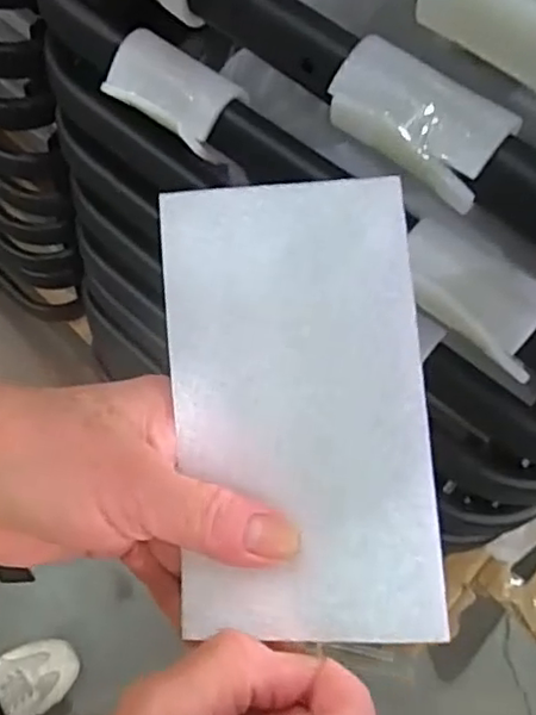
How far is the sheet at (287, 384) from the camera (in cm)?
23.1
